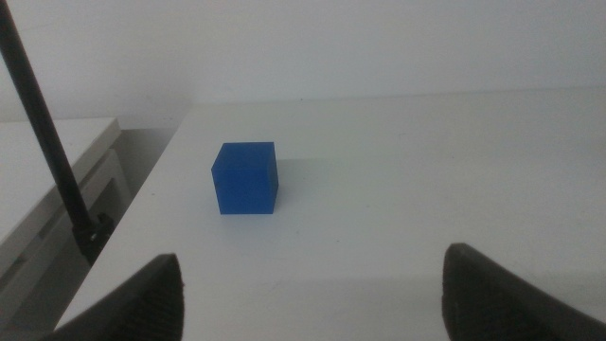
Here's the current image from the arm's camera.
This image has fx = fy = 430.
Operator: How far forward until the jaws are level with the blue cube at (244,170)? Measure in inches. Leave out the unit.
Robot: 9
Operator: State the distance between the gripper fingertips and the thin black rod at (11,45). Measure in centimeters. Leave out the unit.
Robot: 38
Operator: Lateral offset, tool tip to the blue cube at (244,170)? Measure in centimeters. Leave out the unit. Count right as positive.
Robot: -5
